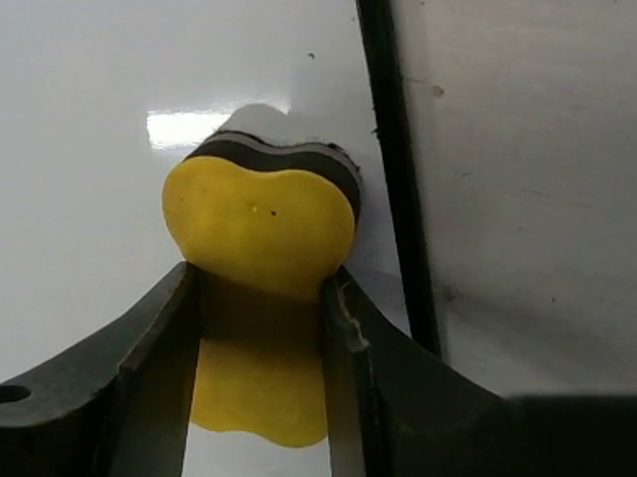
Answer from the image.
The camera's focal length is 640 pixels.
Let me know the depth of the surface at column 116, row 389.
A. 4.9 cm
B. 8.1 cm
B.
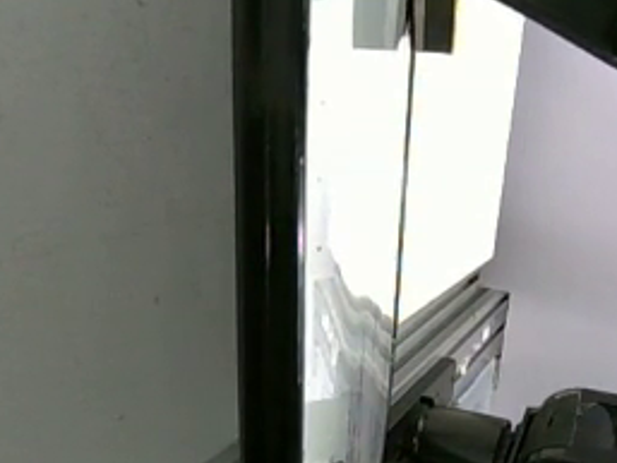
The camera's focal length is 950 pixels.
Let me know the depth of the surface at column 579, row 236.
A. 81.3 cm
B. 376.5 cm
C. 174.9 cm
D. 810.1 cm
A.
